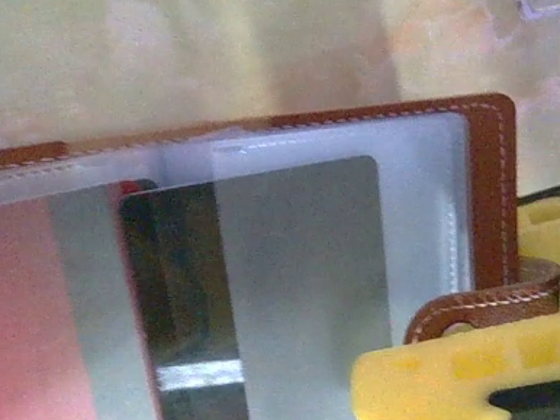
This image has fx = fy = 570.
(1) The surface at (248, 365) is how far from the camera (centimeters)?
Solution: 12.4 centimeters
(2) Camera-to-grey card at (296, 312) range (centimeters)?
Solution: 12.5 centimeters
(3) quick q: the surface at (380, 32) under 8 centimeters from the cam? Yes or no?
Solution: No
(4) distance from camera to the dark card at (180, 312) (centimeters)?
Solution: 11.7 centimeters
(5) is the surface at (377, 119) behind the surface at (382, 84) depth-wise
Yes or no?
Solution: No
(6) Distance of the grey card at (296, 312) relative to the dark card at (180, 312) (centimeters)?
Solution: 2.5 centimeters
